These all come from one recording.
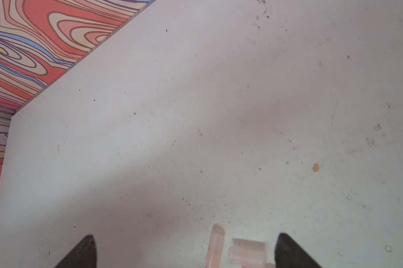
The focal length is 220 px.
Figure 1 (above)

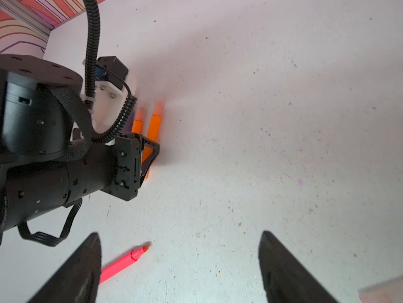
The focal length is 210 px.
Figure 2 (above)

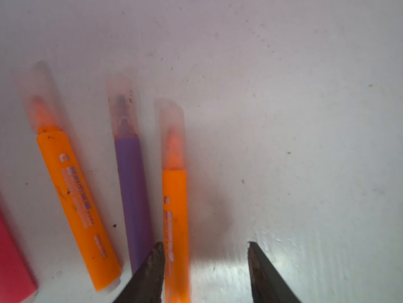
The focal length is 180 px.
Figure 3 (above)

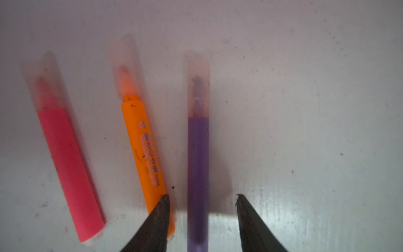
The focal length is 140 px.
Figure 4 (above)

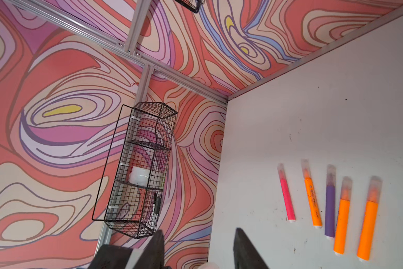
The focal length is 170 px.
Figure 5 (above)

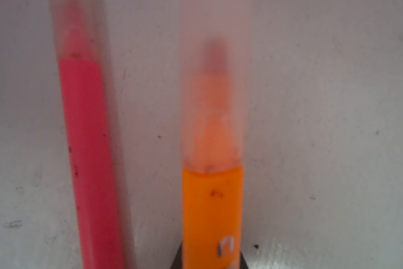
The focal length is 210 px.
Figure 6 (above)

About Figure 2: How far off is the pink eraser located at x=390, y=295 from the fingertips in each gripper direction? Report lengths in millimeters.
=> right by 177, down by 111, forward by 34
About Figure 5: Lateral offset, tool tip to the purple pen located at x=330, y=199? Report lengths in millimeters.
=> right by 286
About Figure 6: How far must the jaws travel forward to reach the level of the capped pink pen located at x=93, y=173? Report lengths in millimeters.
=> 7
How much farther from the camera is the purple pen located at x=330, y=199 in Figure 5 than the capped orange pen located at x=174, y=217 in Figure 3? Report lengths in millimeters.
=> 259
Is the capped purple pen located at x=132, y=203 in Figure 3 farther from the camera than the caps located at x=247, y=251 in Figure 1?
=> No.
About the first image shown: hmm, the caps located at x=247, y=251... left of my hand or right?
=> right
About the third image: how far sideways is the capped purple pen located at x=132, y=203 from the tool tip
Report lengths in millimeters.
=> left by 44
